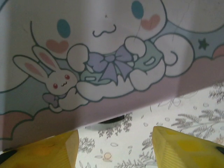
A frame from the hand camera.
[request] how far away is the tin at (105,52) from the camera in this shot
Give it in millimetres.
[reply] 63
[request] Say whether the surface at (68,143) is located less than 100 mm from the camera that shot this. Reply YES or NO.
[reply] YES
[request] At what distance from the camera does the surface at (133,123) appear in millimetres?
[reply] 145
